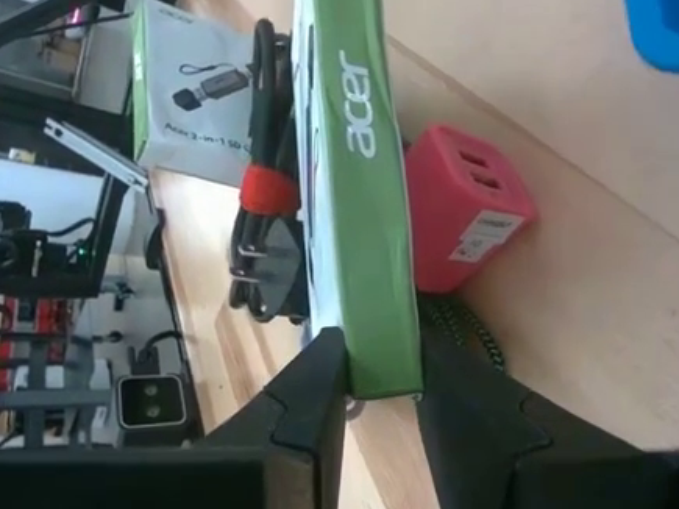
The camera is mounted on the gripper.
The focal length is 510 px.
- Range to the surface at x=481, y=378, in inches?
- It's about 3.2 in away.
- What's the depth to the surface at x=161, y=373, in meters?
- It's about 0.384 m away.
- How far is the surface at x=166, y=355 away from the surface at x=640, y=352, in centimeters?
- Straight line: 35.9 cm.
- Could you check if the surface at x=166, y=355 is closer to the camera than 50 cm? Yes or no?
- Yes
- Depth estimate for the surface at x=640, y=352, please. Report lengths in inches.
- Depth: 4.8 in.
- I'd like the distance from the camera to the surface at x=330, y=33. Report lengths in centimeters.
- Estimated at 10.8 cm.
